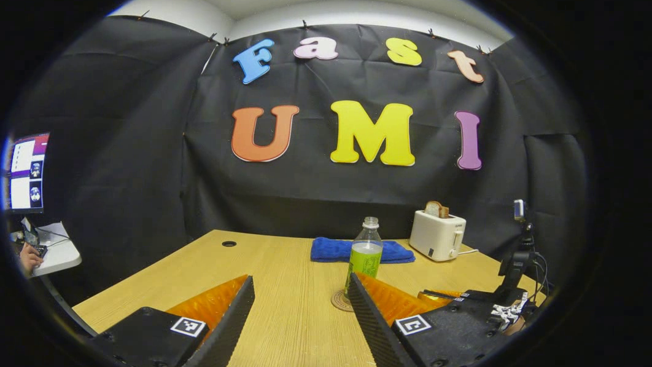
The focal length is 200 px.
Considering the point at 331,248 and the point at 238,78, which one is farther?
the point at 238,78

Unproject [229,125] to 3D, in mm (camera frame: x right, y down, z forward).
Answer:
(-407, -294, 737)

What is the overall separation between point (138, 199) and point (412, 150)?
43.40 inches

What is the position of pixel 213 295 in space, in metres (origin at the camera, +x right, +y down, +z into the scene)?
(-0.072, 0.085, 0.093)

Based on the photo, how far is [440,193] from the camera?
0.721 m

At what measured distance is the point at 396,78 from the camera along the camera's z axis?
71.4 cm

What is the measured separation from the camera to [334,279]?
430mm

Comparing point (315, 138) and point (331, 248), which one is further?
point (315, 138)

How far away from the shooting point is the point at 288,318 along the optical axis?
0.263 m

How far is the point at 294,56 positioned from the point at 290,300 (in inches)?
41.56

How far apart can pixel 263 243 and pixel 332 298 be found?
1.275 ft

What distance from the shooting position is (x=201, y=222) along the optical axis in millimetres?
720

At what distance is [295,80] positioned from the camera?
74.5 centimetres

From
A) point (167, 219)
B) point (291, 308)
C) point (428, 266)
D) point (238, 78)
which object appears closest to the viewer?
point (291, 308)

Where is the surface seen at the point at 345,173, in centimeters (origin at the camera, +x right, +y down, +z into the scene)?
(7.5, -4.4, 72.3)

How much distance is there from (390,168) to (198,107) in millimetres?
908

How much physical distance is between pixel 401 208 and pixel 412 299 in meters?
0.670

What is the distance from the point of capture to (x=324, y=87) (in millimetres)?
726

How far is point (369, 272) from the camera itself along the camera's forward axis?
0.989ft

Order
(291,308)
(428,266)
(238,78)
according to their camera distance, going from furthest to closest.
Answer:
(238,78)
(428,266)
(291,308)

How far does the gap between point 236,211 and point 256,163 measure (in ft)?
0.794

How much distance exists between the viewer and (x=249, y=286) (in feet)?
0.394

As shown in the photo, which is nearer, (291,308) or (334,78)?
(291,308)
